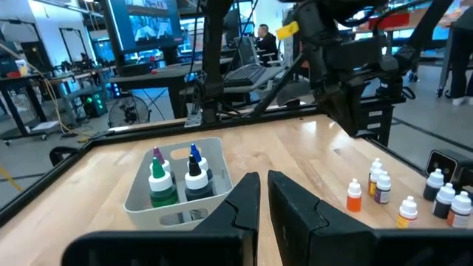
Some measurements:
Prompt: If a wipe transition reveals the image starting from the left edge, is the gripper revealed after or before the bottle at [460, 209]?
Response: Before.

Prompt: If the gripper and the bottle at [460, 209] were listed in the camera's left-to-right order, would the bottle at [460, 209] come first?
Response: No.

